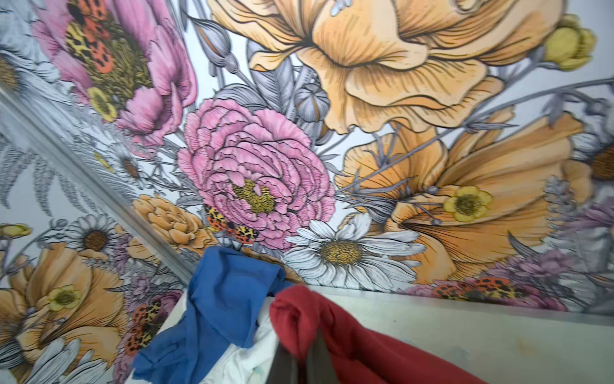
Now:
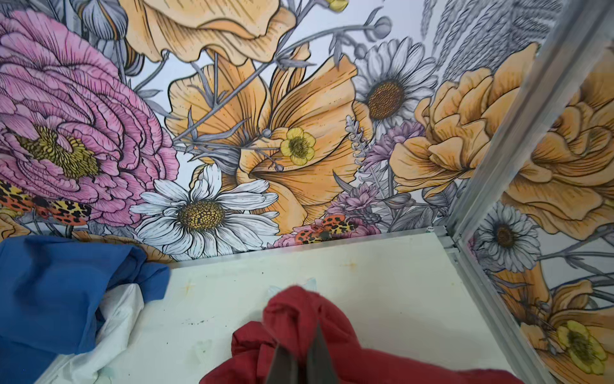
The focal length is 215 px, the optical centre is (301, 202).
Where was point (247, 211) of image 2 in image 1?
[386, 256]
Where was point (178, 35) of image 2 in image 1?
[368, 113]
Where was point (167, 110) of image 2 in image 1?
[338, 169]
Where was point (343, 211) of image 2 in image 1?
[511, 275]
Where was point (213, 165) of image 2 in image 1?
[365, 213]
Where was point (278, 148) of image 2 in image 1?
[441, 204]
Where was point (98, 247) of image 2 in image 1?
[258, 263]
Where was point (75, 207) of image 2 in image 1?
[249, 231]
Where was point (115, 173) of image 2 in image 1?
[283, 212]
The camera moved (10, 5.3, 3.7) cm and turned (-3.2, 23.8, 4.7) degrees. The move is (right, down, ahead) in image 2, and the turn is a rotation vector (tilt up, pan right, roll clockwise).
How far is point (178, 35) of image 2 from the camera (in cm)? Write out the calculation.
In image 1: (368, 113)
Lens distortion: small, but non-square pixels can throw off triangulation
Depth ≈ 25.0 cm
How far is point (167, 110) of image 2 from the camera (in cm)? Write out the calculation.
In image 1: (338, 169)
Lens distortion: small
Corrected for the turn = (338, 169) rotated by (3.2, -23.8, -4.7) degrees = (244, 156)
Disparity in x = 244 − 167 = 77 px
Pixels from centre = 244 − 301 = -57 px
Depth = (focal length × move right − pixels from centre × move ahead) / disparity = (215 × 10 − (-57) × 3.7) / 77 = (2150 − (-210.9)) / 77 = 2360.9 / 77 = 30.7 cm
